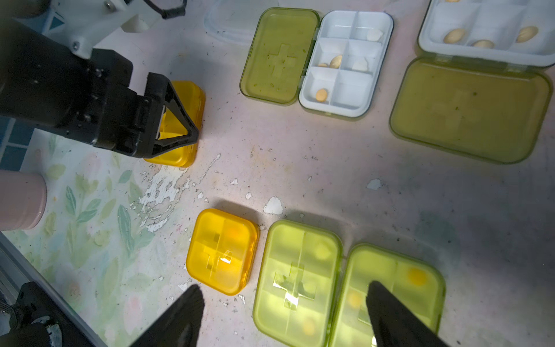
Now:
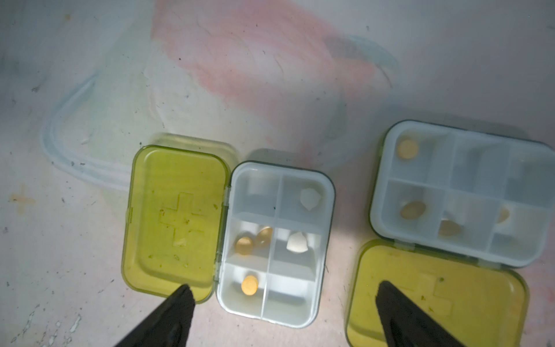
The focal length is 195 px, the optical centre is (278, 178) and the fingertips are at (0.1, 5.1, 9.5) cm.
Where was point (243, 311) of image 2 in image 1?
[316, 106]
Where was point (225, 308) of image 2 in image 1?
[303, 105]
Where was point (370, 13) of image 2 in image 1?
out of view
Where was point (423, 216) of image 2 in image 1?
[461, 40]
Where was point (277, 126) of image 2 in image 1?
out of view
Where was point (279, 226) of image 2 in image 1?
[348, 50]
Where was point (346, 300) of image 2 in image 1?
[391, 109]
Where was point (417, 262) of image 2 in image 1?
[454, 81]
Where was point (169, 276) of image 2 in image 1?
[265, 97]
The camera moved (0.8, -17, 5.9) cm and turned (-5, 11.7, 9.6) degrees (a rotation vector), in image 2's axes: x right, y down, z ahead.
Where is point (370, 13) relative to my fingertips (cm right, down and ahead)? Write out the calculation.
Match in image 1: out of view, so can't triangulate
Depth by eye ≈ 13.4 cm
Right of the camera ≈ 6.3 cm
Down from the camera ≈ -10.6 cm
From the fingertips = (right, down, depth) - fingertips = (6.3, -10.6, 13.4) - (0.1, 5.1, 9.5) = (6.2, -15.7, 3.9) cm
If I closed now, would that point be between the fingertips? no
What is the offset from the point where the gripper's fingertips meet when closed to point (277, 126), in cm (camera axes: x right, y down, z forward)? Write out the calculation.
Match in image 1: out of view, so can't triangulate
Depth by eye ≈ 14.1 cm
Right of the camera ≈ -0.1 cm
Down from the camera ≈ -3.5 cm
From the fingertips = (right, down, depth) - fingertips = (-0.1, -3.5, 14.1) - (0.1, 5.1, 9.5) = (-0.2, -8.6, 4.6) cm
If I closed now, would that point be between the fingertips? no
